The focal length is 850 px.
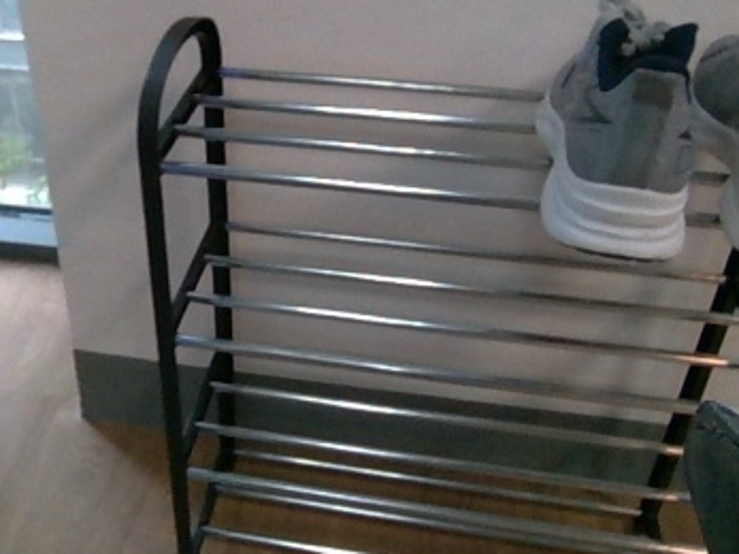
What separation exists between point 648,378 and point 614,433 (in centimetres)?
10.0

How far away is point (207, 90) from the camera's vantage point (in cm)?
66.0

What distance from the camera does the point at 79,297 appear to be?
848mm

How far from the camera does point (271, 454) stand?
3.205ft

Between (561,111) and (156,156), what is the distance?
26.4 centimetres

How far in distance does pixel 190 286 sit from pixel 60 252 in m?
0.19

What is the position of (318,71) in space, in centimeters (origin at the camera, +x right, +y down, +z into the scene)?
(-4.2, -16.7, 68.1)

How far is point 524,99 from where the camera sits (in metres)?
0.66

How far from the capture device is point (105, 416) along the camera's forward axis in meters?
1.02

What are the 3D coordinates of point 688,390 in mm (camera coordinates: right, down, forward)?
(293, 105, 832)

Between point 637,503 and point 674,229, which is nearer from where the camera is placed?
point 674,229

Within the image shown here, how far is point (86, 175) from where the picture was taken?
76.8 centimetres

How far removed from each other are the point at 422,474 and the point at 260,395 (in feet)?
0.69

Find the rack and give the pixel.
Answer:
(437,320)

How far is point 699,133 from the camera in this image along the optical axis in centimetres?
52.5

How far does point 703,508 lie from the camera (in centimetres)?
10.2

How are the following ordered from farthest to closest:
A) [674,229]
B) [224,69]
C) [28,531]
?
[28,531]
[224,69]
[674,229]

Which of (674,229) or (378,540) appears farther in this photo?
(378,540)
